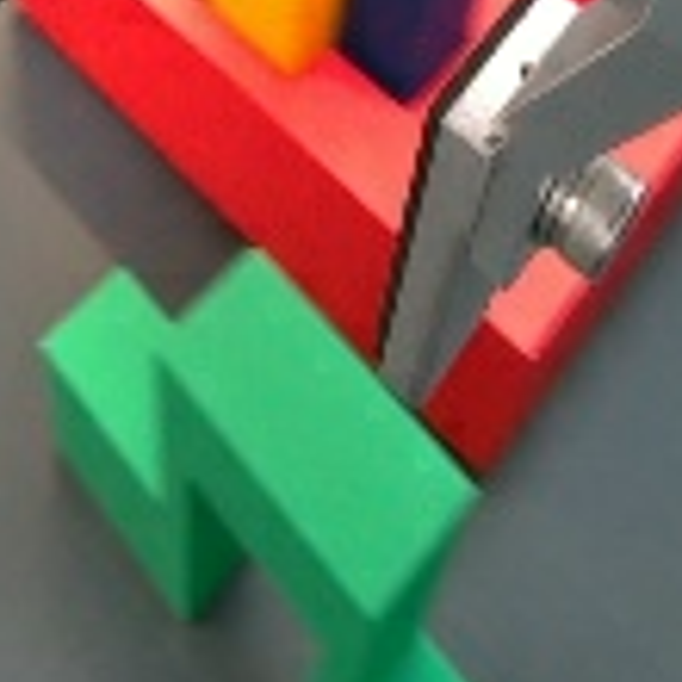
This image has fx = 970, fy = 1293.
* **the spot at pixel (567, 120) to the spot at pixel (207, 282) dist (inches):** 9.0
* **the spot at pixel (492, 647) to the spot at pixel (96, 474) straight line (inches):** 4.7
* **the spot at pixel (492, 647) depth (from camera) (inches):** 11.4
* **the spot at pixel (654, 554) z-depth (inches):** 12.2
